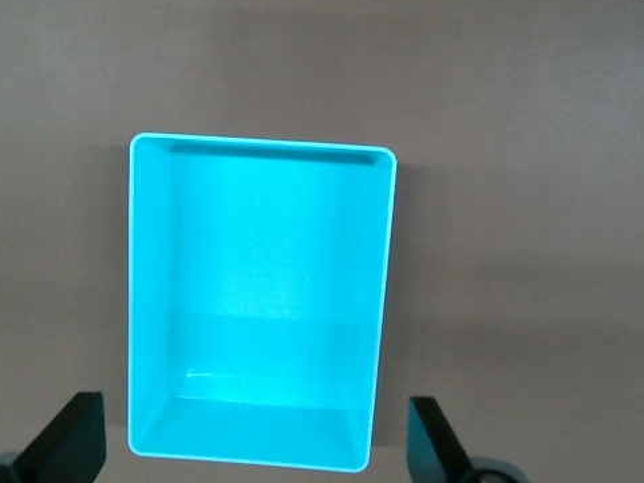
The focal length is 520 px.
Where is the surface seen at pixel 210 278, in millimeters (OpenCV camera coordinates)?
(-125, 42, 577)

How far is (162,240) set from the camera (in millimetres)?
543

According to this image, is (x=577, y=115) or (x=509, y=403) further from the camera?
(x=509, y=403)

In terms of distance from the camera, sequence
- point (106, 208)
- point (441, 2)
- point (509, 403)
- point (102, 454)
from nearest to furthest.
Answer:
1. point (102, 454)
2. point (441, 2)
3. point (106, 208)
4. point (509, 403)

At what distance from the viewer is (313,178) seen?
558 millimetres

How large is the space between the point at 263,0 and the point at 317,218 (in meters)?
0.237

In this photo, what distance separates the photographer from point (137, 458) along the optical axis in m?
0.625

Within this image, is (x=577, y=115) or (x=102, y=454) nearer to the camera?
(x=102, y=454)

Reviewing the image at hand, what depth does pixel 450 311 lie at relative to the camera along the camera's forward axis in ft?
1.941

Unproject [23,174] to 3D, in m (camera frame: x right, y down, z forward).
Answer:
(-0.334, -0.075, 0.557)

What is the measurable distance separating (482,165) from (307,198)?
0.191 meters

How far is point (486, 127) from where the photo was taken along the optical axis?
0.553 meters

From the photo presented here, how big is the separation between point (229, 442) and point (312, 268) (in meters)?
0.201

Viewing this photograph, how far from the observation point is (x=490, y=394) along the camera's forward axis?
2.006 feet

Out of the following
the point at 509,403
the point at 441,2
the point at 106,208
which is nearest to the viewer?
the point at 441,2

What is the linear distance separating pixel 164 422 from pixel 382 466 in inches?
10.30

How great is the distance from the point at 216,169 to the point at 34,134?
20.7 cm

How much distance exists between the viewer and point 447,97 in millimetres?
547

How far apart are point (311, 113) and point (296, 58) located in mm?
59

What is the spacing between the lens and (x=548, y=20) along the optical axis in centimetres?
53.3

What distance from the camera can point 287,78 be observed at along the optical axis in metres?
0.541

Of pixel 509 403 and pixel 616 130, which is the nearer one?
pixel 616 130

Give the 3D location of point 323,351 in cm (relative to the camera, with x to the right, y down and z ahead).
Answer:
(0.1, 12.4, 59.5)
